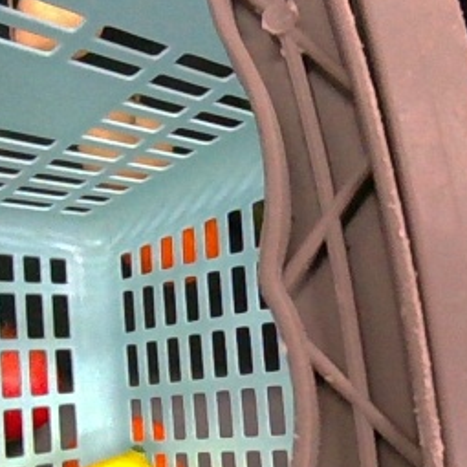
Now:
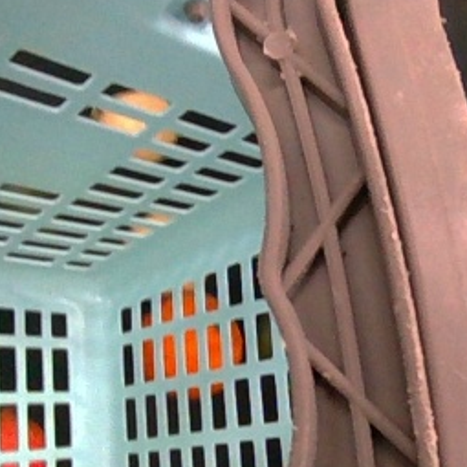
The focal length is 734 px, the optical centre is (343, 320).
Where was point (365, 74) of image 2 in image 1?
moved
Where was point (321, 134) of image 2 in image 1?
moved
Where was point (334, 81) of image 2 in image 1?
moved
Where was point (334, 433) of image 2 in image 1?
moved
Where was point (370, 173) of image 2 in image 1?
moved
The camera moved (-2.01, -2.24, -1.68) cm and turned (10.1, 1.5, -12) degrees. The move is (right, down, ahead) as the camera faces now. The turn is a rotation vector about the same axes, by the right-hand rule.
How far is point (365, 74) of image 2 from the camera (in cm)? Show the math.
Match in image 1: it moved, so can't triangulate
Depth ≈ 7.6 cm
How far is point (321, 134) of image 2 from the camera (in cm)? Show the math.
Match in image 1: it moved, so can't triangulate
Depth ≈ 8.0 cm
